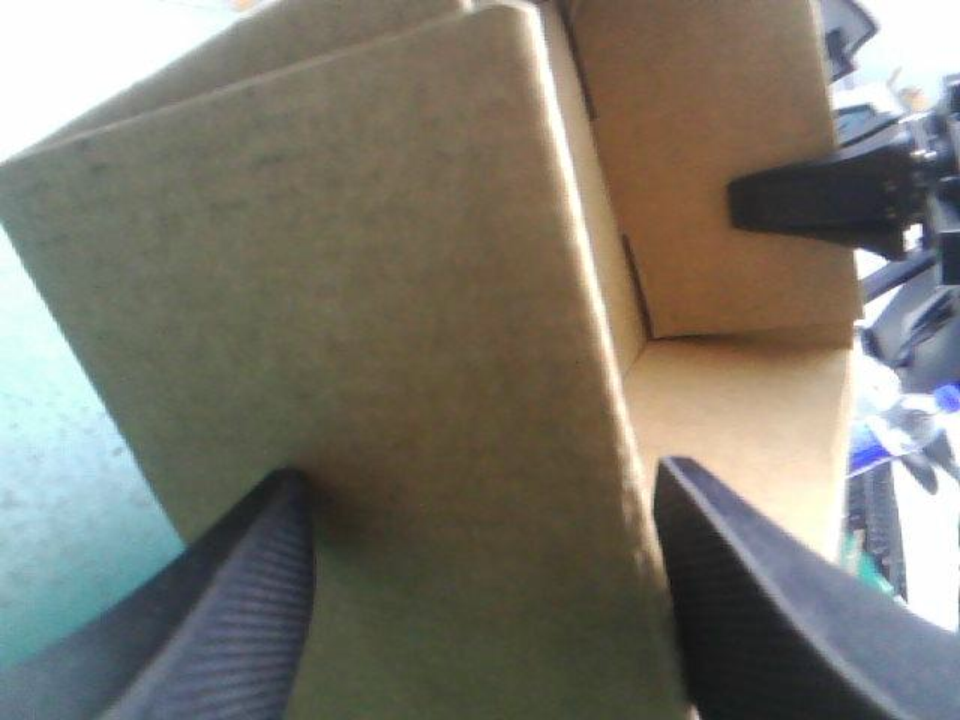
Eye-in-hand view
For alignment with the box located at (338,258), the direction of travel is left.
